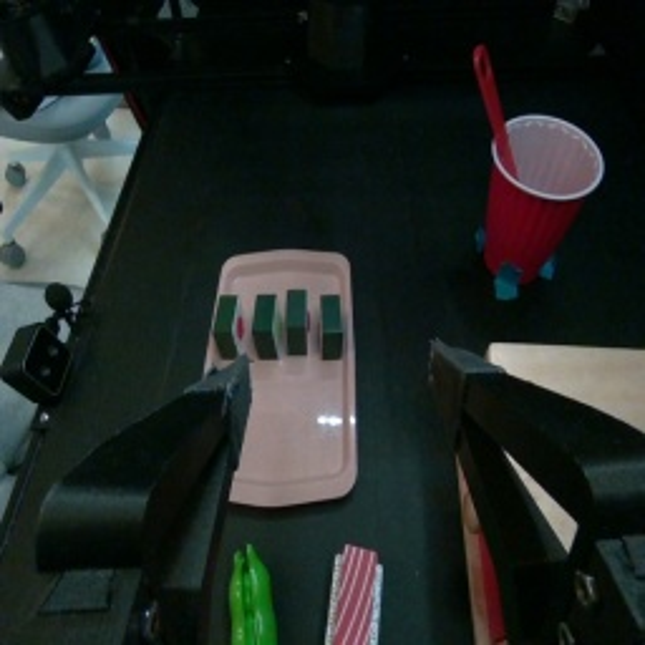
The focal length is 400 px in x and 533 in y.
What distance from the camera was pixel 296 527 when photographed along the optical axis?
330mm

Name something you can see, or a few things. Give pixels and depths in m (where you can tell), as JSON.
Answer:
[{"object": "cup", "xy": [540, 200], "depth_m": 0.370}, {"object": "salmon tray", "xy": [308, 427], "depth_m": 0.373}, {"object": "knife", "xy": [492, 104]}]

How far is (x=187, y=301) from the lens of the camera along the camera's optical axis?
0.45 metres

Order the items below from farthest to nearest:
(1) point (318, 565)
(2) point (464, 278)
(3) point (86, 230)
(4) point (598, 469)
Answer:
1. (3) point (86, 230)
2. (2) point (464, 278)
3. (1) point (318, 565)
4. (4) point (598, 469)

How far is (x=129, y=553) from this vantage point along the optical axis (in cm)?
7.0

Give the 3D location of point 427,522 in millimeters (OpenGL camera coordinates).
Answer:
(86, -127, -330)

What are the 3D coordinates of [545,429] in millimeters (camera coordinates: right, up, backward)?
(48, -18, -85)

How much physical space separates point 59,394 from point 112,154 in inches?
55.27

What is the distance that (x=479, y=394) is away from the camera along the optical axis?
110 millimetres

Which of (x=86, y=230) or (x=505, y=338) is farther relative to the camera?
(x=86, y=230)

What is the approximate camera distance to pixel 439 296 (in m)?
0.45

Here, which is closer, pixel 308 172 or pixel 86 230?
pixel 308 172

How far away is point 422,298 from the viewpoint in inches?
17.51

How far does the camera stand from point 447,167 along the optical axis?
555 mm

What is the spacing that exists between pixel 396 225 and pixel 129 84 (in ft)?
1.62

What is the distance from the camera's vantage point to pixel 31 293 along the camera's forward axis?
23.08 inches

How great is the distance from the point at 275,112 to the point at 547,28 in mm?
530

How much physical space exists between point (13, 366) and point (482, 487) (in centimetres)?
40.3
